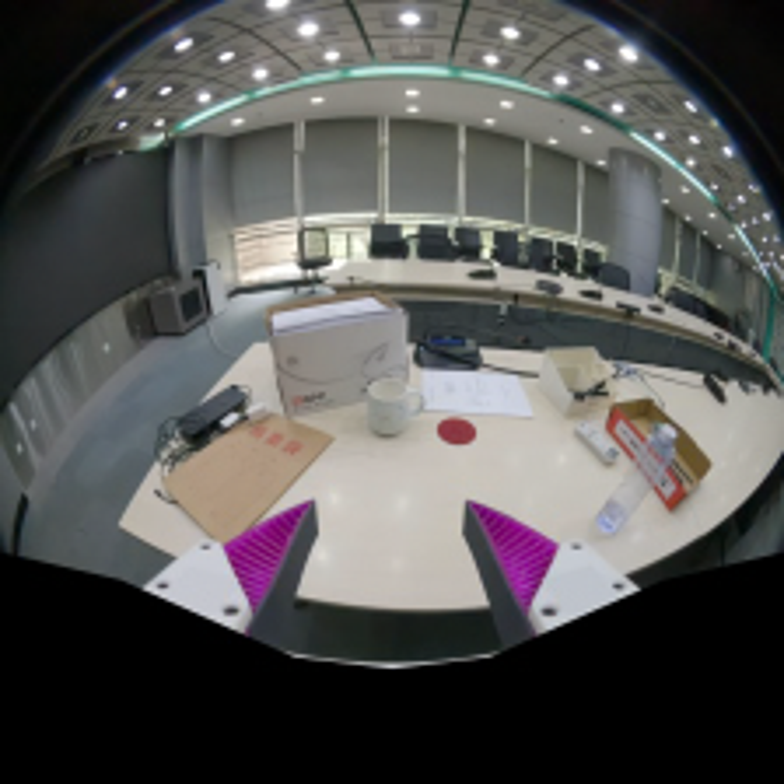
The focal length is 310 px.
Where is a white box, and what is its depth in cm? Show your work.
Position in the image: (323, 365)
Edges: (277, 362), (404, 336)
Span in pixels = √((404 − 277)² + (362 − 336)²) = 130 px
Actual span ≈ 29.6 cm
Depth = focal length × actual span ÷ span in pixels = 310 × 29.6 ÷ 130 = 70.6 cm
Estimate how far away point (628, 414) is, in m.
0.685
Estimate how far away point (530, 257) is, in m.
4.468
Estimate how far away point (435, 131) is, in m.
3.754
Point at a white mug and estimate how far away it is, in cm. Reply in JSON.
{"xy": [390, 411], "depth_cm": 62.2}
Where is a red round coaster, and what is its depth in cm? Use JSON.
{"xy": [453, 432], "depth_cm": 67.9}
